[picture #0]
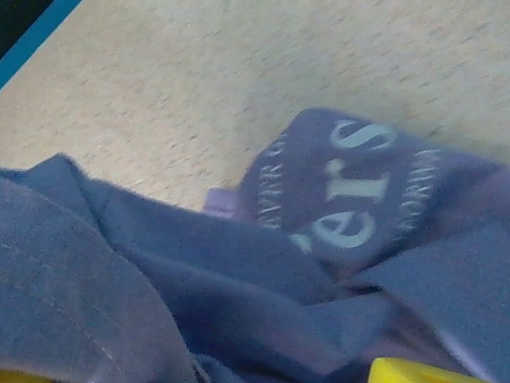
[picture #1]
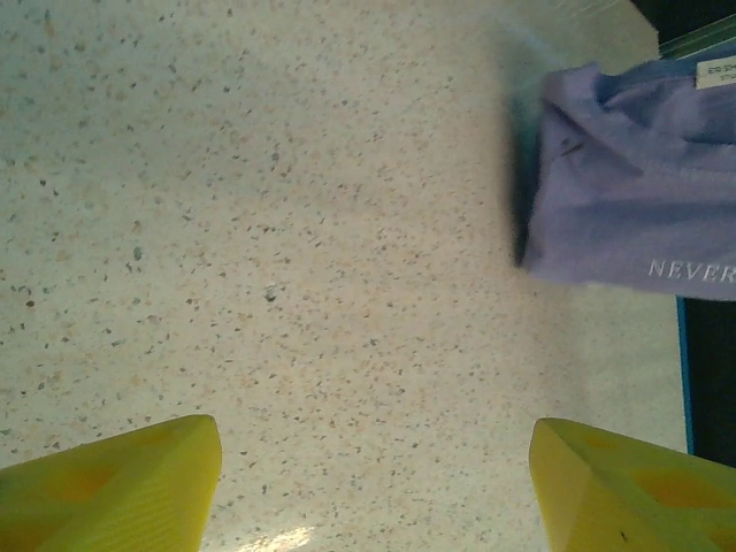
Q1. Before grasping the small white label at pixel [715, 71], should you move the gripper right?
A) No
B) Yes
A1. B

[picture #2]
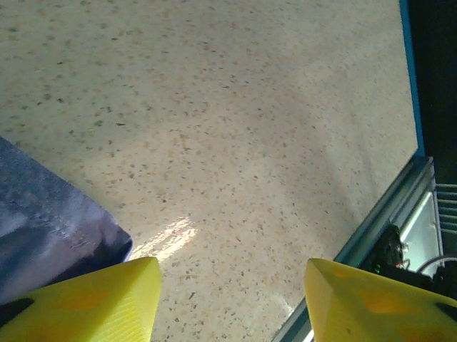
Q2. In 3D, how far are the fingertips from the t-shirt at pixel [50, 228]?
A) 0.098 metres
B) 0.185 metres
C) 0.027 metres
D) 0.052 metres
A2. A

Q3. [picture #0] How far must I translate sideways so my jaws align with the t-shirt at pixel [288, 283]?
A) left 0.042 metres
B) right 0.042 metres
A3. B

